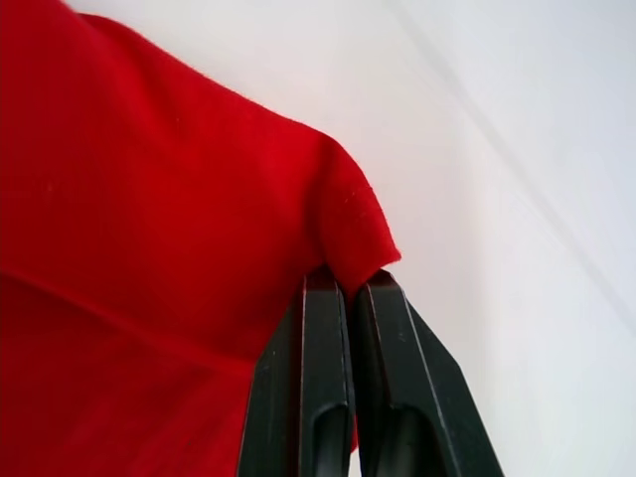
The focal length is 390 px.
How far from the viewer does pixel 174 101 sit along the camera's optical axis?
0.310 feet

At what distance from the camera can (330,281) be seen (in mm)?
76

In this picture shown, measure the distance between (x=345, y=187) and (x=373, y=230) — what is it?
1.5cm

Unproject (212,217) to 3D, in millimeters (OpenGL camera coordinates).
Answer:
(-25, 4, -92)

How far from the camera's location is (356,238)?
82mm

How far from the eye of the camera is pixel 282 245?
0.304 feet

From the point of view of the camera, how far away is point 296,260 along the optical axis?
0.091 meters

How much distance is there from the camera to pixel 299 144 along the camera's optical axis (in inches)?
3.89

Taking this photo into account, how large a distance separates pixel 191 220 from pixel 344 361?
0.050 meters

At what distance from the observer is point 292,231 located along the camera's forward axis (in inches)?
3.65

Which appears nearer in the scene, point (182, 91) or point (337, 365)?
point (337, 365)

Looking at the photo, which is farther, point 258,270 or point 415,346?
point 258,270

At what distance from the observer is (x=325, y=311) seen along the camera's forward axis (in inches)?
2.70

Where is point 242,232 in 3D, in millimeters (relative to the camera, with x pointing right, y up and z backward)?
(-18, 1, -93)

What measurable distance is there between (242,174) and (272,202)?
10 millimetres

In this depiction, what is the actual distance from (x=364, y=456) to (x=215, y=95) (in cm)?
8.7

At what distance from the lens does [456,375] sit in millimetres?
63

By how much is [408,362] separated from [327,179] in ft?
0.163

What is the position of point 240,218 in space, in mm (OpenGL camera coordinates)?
(-19, 4, -93)

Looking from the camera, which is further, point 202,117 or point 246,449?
point 202,117
